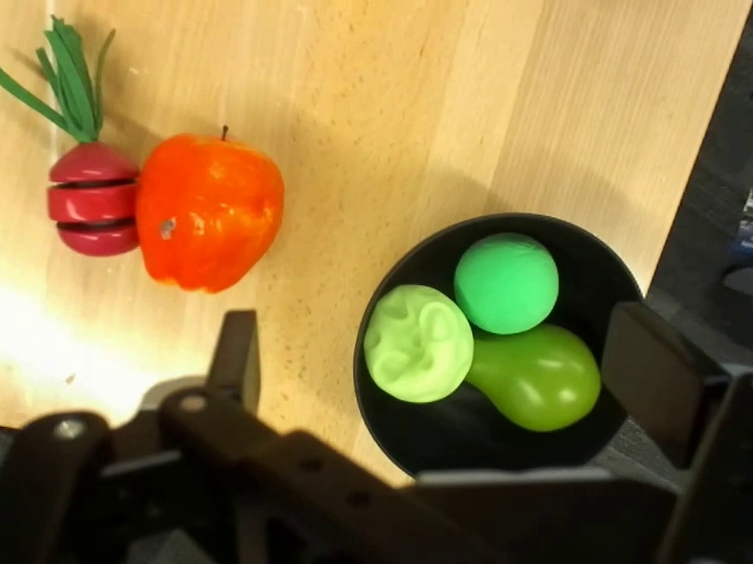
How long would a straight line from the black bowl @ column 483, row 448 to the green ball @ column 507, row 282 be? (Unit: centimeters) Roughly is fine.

13 cm or so.

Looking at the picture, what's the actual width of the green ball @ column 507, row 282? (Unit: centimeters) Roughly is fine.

6 cm, roughly.

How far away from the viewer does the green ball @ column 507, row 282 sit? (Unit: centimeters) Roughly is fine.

34 cm from the camera.

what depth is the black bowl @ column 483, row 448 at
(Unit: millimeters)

Somewhere near 413 mm.

